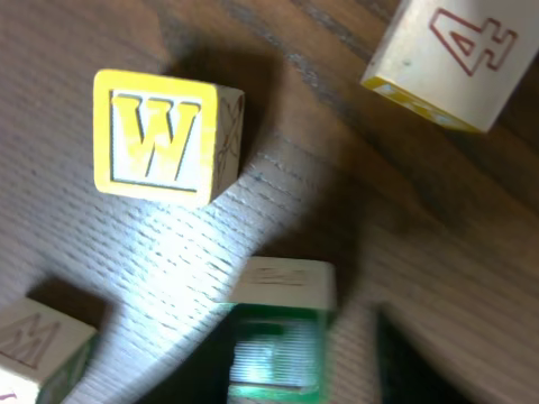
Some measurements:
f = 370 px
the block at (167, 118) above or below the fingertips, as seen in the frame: above
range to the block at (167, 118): 8.5 centimeters
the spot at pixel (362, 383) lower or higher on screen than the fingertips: lower
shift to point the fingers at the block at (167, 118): 3.0 centimeters to the left; 5.3 centimeters up
